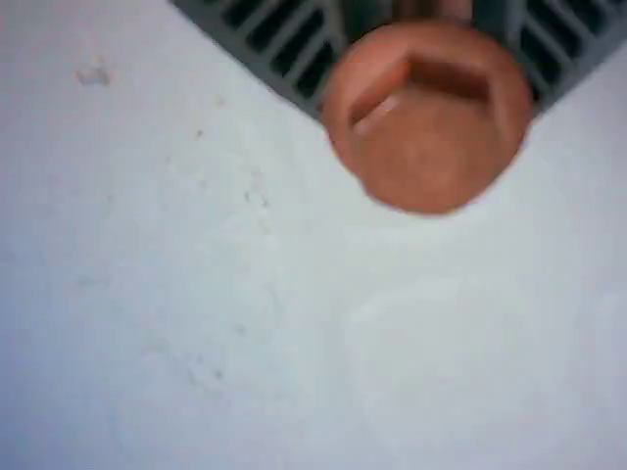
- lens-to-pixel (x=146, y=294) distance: 20.8 cm.
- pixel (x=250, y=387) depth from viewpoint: 21.0 cm.
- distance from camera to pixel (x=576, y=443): 24.6 cm.
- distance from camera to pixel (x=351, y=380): 22.3 cm.
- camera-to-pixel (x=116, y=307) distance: 20.4 cm.
